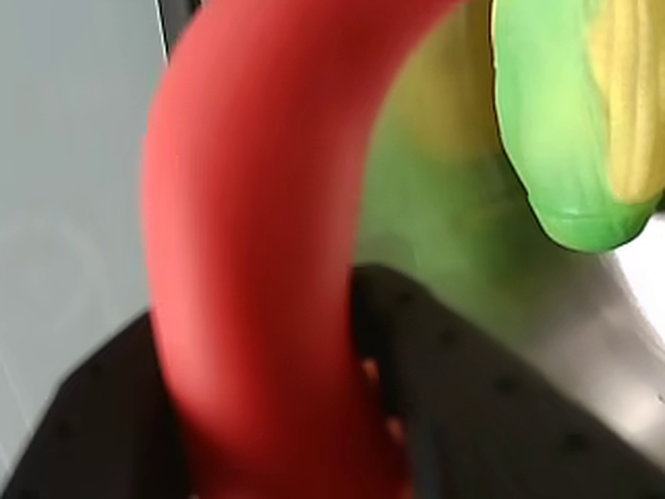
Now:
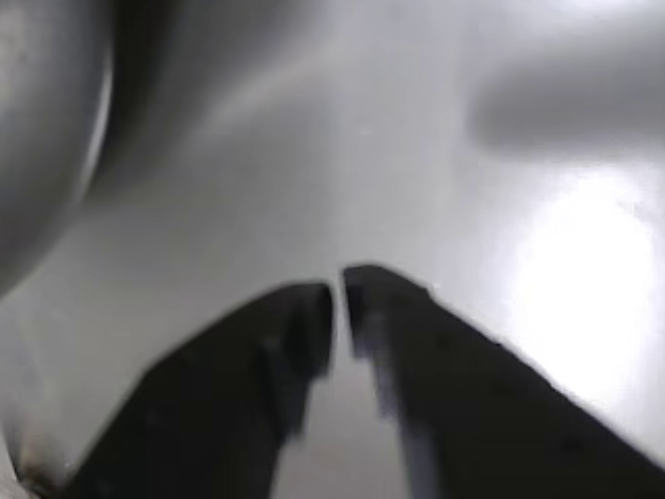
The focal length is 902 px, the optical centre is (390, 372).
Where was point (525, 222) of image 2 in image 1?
out of view
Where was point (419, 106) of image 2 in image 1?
out of view
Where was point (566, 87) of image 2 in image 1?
out of view
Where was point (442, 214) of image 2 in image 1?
out of view
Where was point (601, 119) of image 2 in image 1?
out of view
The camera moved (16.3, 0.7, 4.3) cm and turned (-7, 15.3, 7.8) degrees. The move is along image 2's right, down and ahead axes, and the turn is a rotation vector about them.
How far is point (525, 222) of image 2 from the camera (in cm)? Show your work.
Match in image 1: out of view, so can't triangulate
Depth by eye ≈ 14.2 cm
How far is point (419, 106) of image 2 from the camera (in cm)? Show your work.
Match in image 1: out of view, so can't triangulate
Depth by eye ≈ 13.8 cm
